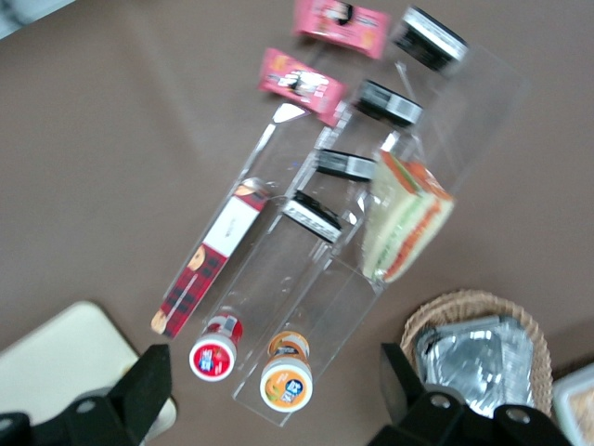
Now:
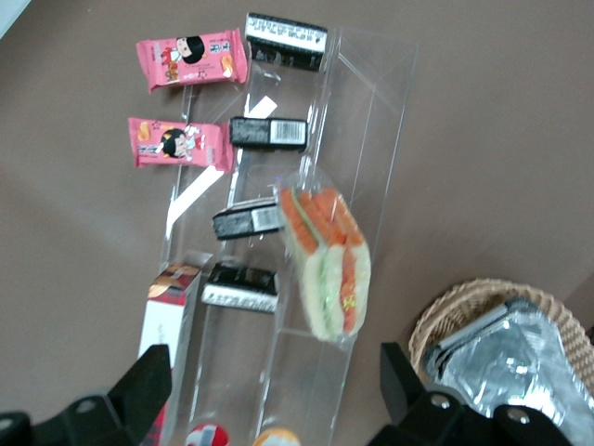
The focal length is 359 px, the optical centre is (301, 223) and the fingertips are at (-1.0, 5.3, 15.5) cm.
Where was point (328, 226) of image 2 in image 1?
[423, 182]
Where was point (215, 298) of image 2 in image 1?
[293, 213]
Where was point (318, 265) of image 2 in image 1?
[411, 204]
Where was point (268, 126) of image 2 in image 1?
[389, 98]
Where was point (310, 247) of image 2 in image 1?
[410, 189]
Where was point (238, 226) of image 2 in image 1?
[336, 164]
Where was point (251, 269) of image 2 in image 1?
[322, 205]
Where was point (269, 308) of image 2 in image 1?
[331, 237]
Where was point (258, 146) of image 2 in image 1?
[376, 110]
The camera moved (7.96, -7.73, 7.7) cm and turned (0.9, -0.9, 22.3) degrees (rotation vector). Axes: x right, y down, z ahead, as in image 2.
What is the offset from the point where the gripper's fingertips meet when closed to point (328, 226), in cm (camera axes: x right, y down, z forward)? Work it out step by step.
Match in image 1: (423, 182)
Lens distortion: small
Corrected for the turn = (423, 182) rotated by (-0.9, 0.9, -22.3) degrees = (405, 143)
Parallax in y = 143 − 226 = -83 px
Pixels from centre = 143 − 223 = -80 px
Depth = (focal length × move down − pixels from centre × move ahead) ÷ parallax = (359 × (-7.73) − (-80) × 7.7) ÷ (-83) = (-2775.07 − (-616)) ÷ (-83) = -2159.07 ÷ (-83) = 26.0 cm
Right of the camera = (x − centre x) × depth ÷ focal length = (328 − 301) × 26.0 ÷ 359 = 2.0 cm
Down from the camera = (y − centre y) × depth ÷ focal length = (226 − 223) × 26.0 ÷ 359 = 0.2 cm
Offset = (right, down, depth) − fingertips = (2.0, 0.2, 26.0) − (-1.0, 5.3, 15.5) = (3.0, -5.1, 10.5) cm
Between the fingers? no
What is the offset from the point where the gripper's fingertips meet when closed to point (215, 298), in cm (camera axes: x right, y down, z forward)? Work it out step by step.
Match in image 1: (293, 213)
Lens distortion: small
Corrected for the turn = (293, 213) rotated by (-0.9, 0.9, -22.3) degrees = (296, 221)
Parallax in x = 296 − 215 = 81 px
Pixels from centre = 296 − 301 = -5 px
Depth = (focal length × move right − pixels from centre × move ahead) ÷ parallax = (359 × 7.96 − (-5) × 7.7) ÷ 81 = (2857.64 − (-38.5)) ÷ 81 = 2896.14 ÷ 81 = 35.8 cm
Right of the camera = (x − centre x) × depth ÷ focal length = (215 − 301) × 35.8 ÷ 359 = -8.6 cm
Down from the camera = (y − centre y) × depth ÷ focal length = (298 − 223) × 35.8 ÷ 359 = 7.5 cm
Offset = (right, down, depth) − fingertips = (-8.6, 7.5, 35.8) − (-1.0, 5.3, 15.5) = (-7.6, 2.2, 20.3) cm
Between the fingers? no
